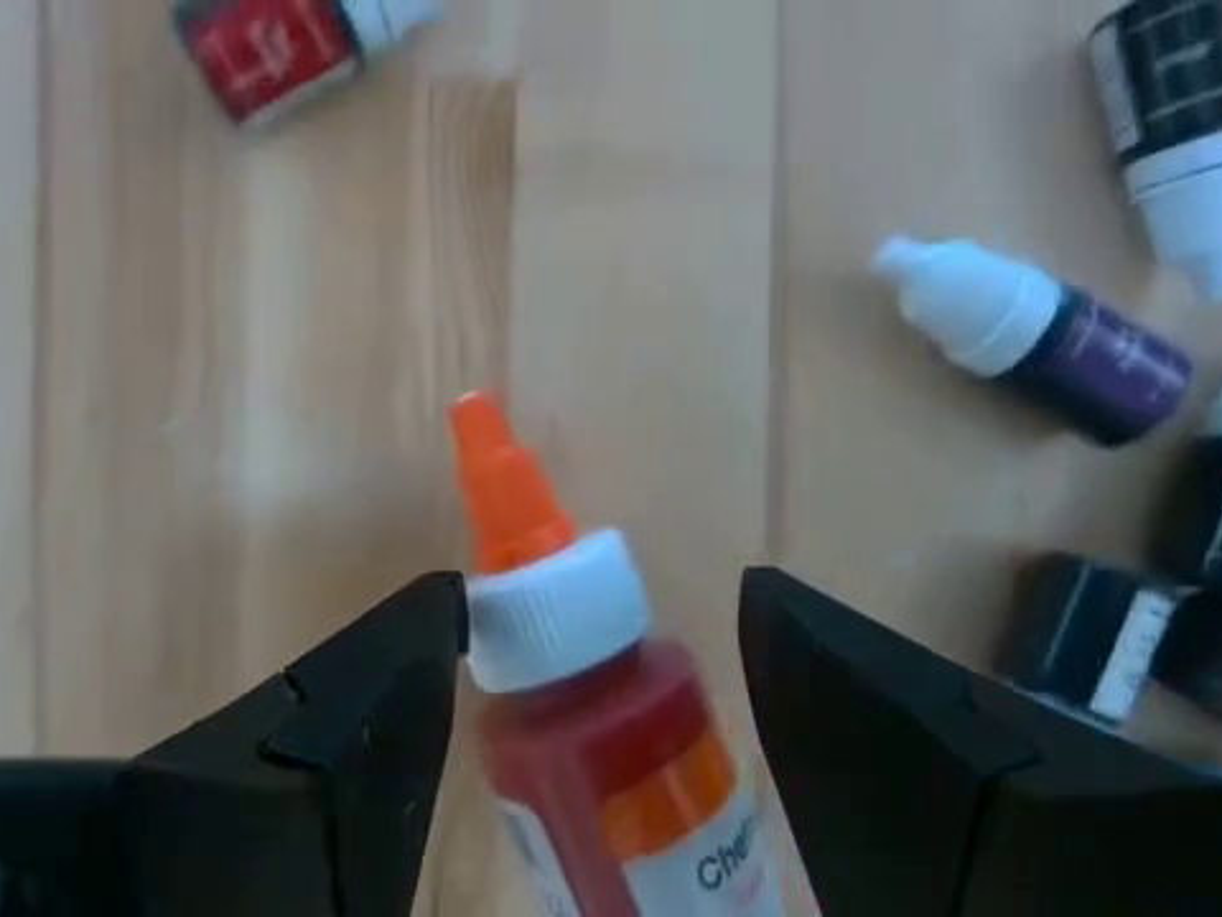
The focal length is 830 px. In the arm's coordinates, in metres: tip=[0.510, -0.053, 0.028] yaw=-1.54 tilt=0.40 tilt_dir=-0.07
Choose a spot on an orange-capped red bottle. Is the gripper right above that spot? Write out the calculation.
Orange-capped red bottle: at (576, 689)
Going straight down, the gripper lands at: (603, 608)
Error right in the image ≈ -0.003 m
Error up in the image ≈ -0.011 m
Image right, in the arm's axes = (cos(yaw), sin(yaw)) = (cos(-1.54), sin(-1.54)) = (0.031, -1.000)
Image up, in the arm's axes = (-sin(yaw), cos(yaw)) = (1.000, 0.031)
Move = error right × image right + error up × image up = -0.003 × (0.031, -1.000) + (-0.011) × (1.000, 0.031) = (-0.011, 0.003) m
New position = tip + move = (0.510, -0.053) + (-0.011, 0.003) = (0.499, -0.050) m
Distance to move = √((-0.011)² + 0.003²) = 0.011 m
Lined up (within 0.02 m)? 0.011 < 0.02, so yes
